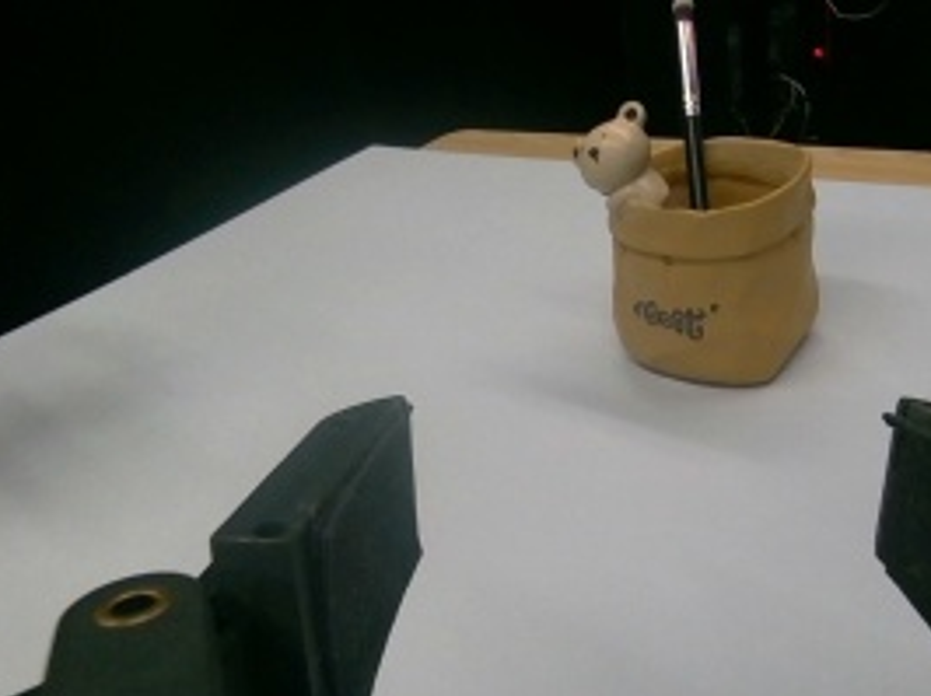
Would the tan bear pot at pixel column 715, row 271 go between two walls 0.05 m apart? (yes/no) No.
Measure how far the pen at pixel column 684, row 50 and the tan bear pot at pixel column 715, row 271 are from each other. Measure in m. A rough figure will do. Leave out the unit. 0.10
